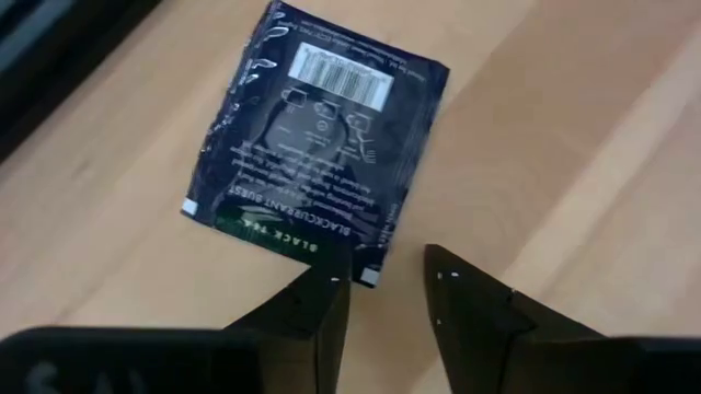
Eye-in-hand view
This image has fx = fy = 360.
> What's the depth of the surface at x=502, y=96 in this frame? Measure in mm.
114
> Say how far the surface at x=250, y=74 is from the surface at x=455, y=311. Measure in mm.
92
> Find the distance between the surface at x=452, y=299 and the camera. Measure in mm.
81
